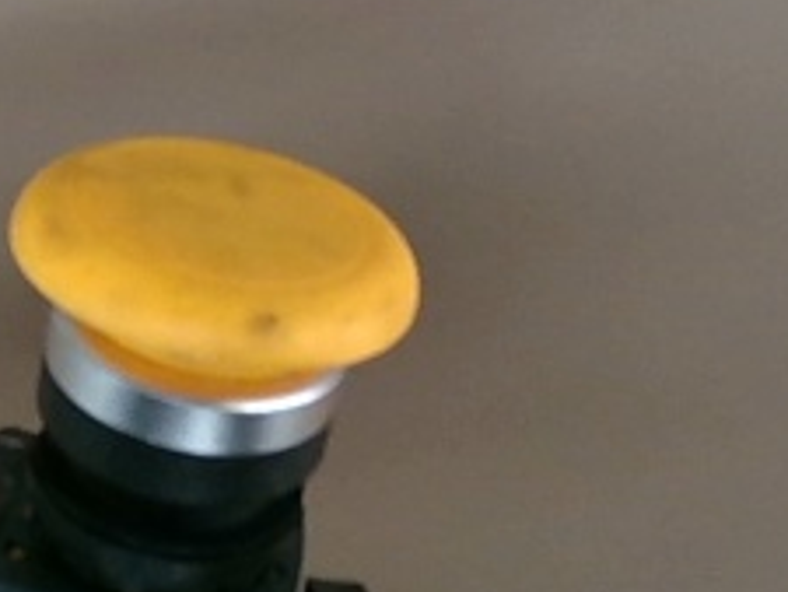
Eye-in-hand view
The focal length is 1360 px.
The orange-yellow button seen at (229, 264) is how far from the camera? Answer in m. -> ~0.13 metres
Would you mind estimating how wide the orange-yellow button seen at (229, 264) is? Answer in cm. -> ~4 centimetres
